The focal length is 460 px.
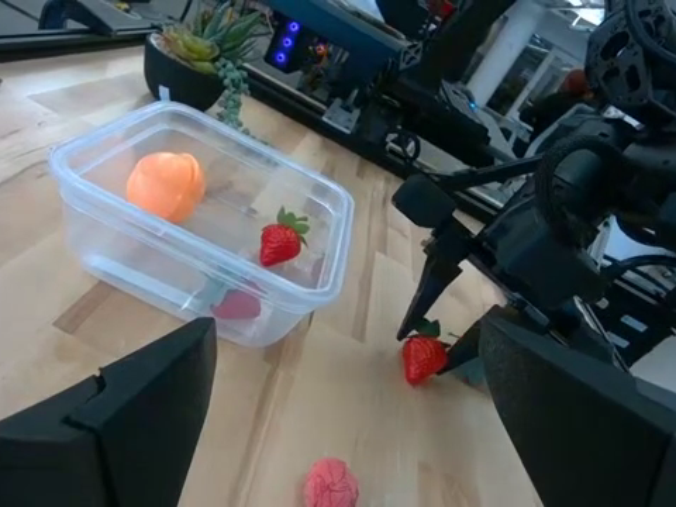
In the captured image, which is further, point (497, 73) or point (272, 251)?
point (497, 73)

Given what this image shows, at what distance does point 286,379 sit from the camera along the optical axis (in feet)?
0.895

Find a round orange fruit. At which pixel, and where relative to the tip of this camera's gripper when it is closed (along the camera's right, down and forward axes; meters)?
(165, 185), offset (-0.122, -0.067, 0.198)

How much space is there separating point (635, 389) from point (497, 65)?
13.433 feet

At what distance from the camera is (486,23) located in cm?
55.8

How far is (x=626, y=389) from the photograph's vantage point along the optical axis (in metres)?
0.073

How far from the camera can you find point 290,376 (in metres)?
0.277

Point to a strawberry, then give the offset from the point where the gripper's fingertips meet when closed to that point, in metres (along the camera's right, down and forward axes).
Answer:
(280, 241), offset (-0.045, -0.029, 0.219)

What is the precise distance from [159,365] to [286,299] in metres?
0.159

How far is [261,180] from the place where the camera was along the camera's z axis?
1.274 ft

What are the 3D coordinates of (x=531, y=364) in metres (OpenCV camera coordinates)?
(0.037, 0.021, 0.088)

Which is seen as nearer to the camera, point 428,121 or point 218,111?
point 218,111

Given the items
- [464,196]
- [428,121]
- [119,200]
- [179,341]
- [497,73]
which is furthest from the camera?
[497,73]

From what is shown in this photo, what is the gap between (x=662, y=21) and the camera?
0.275m

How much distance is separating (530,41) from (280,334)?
4.000 m

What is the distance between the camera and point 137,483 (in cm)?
6.6

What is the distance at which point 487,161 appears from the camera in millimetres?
977

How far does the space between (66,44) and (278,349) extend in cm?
44.7

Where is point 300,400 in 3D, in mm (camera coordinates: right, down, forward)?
(-22, 86, 265)
